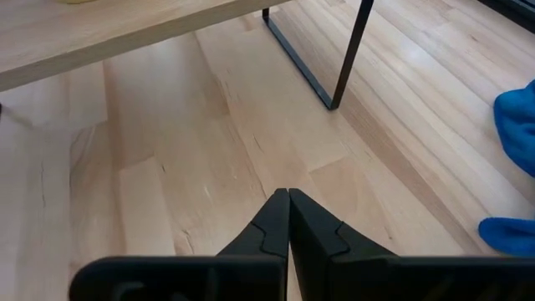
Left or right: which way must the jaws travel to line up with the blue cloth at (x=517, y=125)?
Easy: right.
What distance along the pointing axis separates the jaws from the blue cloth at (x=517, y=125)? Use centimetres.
About 15.3 cm.
